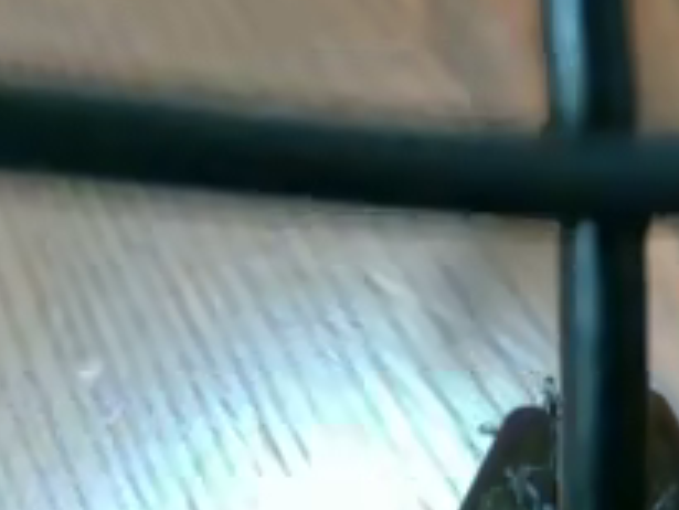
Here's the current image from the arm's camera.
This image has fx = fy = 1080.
Looking at this photo, what's the depth of the point at x=18, y=193? Use a full sentence.
Looking through the camera, the point at x=18, y=193 is about 7.7 inches away.
The point at x=674, y=120 and the point at x=48, y=210: distance? Reply in plain English.
Straight-line distance, the point at x=674, y=120 to the point at x=48, y=210: 4.1 inches.
What distance separates the point at x=213, y=14 from the camera? Use a full sentence.
The depth at the point at x=213, y=14 is 7.1 inches.
Is it the point at x=177, y=501 or the point at x=674, y=120 that's farther from the camera? Use a full sentence.
Checking the point at x=177, y=501 against the point at x=674, y=120, the farther from the camera turns out to be the point at x=177, y=501.
What's the depth to the point at x=48, y=210? Use a full sentence.
The camera sees the point at x=48, y=210 at a depth of 7.5 inches.
